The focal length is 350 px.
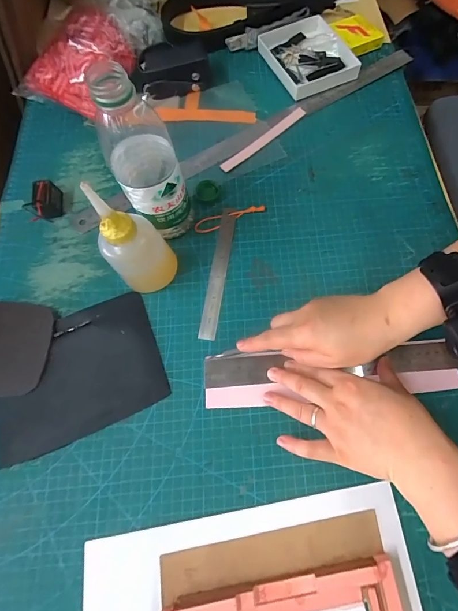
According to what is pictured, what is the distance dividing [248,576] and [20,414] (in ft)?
0.900

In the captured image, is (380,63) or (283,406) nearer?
(283,406)

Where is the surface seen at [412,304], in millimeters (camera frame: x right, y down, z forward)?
(160, -3, 292)

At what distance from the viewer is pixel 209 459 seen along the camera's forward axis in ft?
1.273

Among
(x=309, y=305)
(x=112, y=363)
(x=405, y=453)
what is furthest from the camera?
(x=112, y=363)

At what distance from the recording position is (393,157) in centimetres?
45.7

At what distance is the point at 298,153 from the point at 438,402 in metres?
0.360

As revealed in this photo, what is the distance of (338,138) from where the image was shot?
1.540ft

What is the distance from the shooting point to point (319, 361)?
0.336 meters

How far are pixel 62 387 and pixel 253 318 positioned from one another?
0.217 m

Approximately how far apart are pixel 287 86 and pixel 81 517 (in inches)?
23.23

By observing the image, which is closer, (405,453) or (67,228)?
(405,453)

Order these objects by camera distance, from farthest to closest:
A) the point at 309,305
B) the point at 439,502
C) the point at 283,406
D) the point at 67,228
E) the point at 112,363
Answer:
1. the point at 67,228
2. the point at 112,363
3. the point at 283,406
4. the point at 309,305
5. the point at 439,502

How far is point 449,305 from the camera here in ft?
0.920

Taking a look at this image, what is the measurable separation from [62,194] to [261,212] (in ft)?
0.866

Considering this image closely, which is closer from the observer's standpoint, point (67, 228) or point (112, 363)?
point (112, 363)

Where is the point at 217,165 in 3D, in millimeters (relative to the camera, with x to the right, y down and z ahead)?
(-15, -199, 472)

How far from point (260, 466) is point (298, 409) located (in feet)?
0.246

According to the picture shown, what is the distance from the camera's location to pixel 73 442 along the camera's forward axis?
1.318 feet

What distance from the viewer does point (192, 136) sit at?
497 mm

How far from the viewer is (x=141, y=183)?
0.394 m

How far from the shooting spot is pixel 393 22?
1.011 metres

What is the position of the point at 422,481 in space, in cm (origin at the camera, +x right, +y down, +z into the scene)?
(14.5, 12.7, 27.0)
